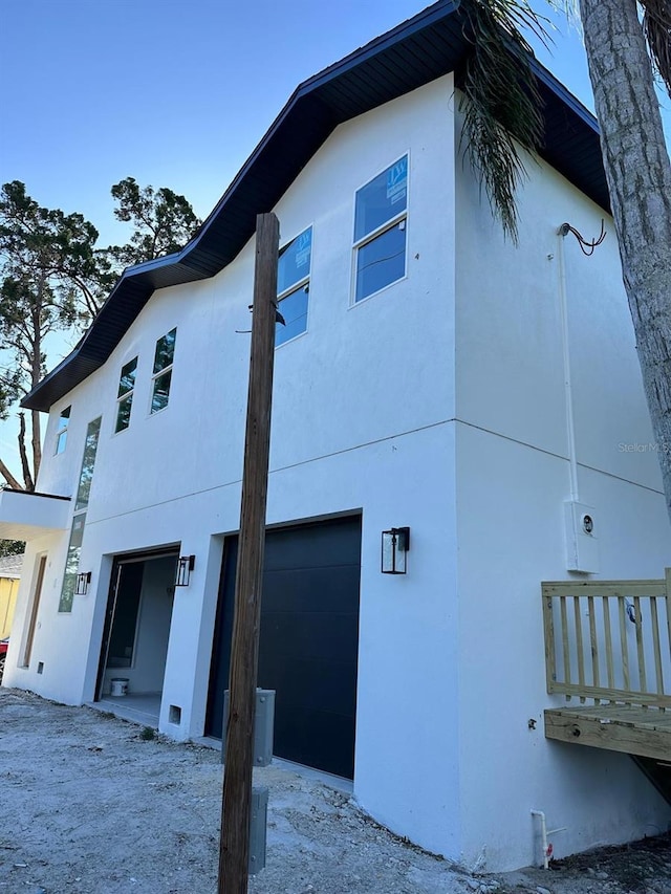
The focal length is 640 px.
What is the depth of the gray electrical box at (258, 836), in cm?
237.9
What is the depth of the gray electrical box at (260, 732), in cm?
248.2
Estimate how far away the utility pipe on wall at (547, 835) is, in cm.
434.0
